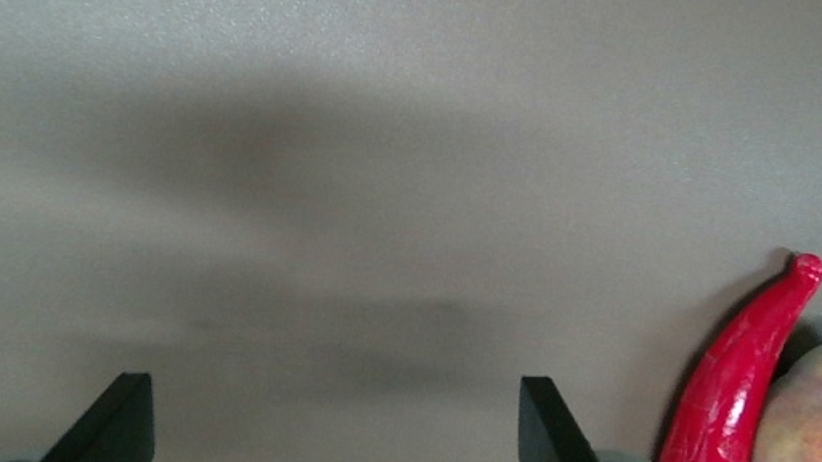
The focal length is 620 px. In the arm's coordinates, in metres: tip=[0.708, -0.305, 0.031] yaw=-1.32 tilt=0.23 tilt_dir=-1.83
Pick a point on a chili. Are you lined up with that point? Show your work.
Chili: at (739, 380)
Going straight down, the gripper lands at: (322, 324)
Error right in the picture ≈ 0.145 m
Error up in the picture ≈ -0.031 m
Picture right, in the arm's axes = (cos(yaw), sin(yaw)) = (cos(-1.32), sin(-1.32)) = (0.248, -0.969)
Picture up, in the arm's axes = (-sin(yaw), cos(yaw)) = (0.969, 0.248)
Move = error right × picture right + error up × picture up = 0.145 × (0.248, -0.969) + (-0.031) × (0.969, 0.248) = (0.006, -0.148) m
Target = tip + move = (0.708, -0.305) + (0.006, -0.148) = (0.714, -0.453) m
Length of the move = √(0.006² + (-0.148)²) = 0.148 m
Lined up (within 0.02 m)? 0.148 ≥ 0.02, so no
